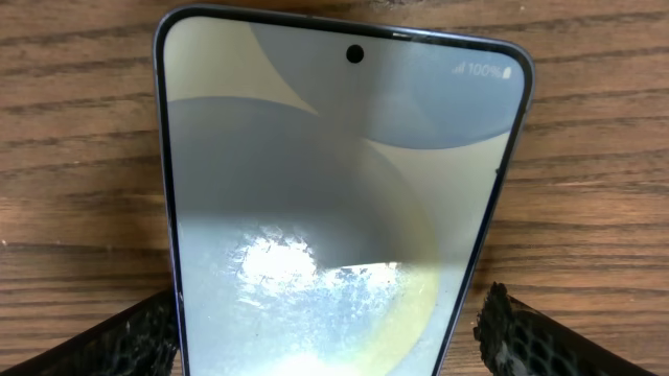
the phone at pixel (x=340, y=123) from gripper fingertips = 5.2 cm
